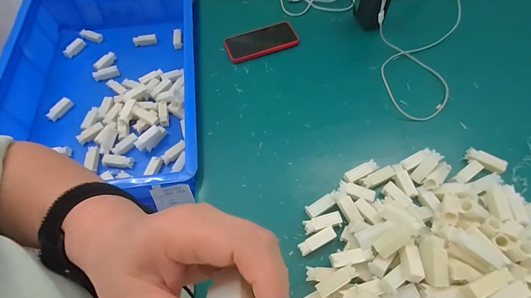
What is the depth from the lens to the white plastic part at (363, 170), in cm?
53.1
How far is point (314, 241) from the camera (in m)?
0.461
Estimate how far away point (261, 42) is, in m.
0.701
